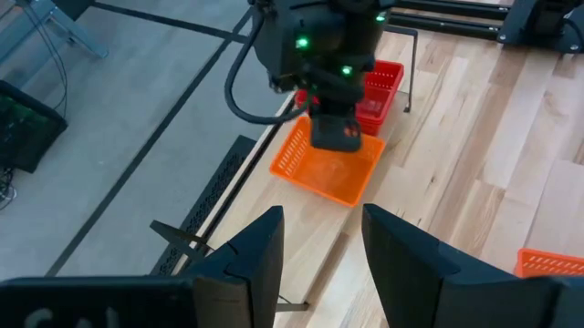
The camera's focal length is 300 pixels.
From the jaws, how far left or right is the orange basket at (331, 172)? It comes to 0.051 m right.
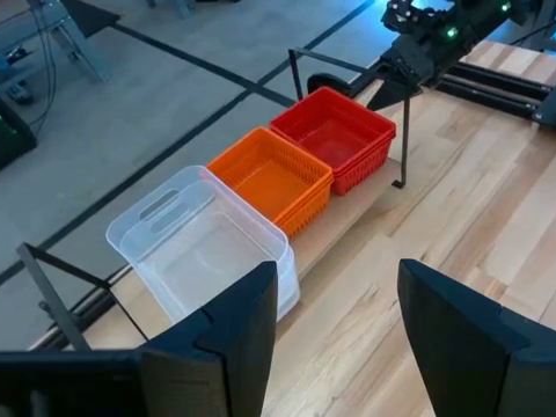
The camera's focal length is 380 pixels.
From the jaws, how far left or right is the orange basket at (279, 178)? It comes to 0.045 m left.
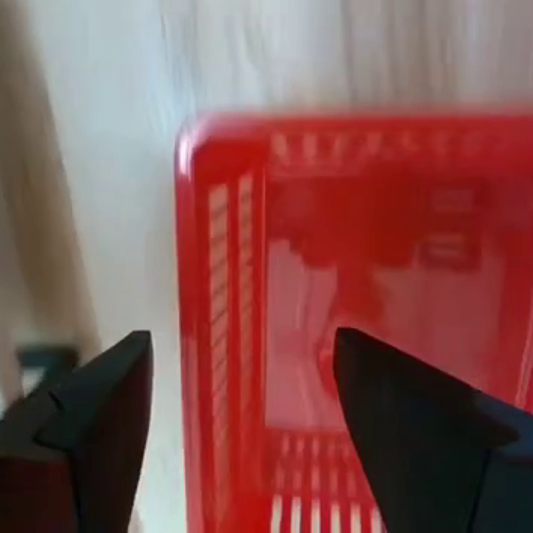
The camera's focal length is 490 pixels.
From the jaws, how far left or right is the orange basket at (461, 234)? It comes to 0.073 m right.
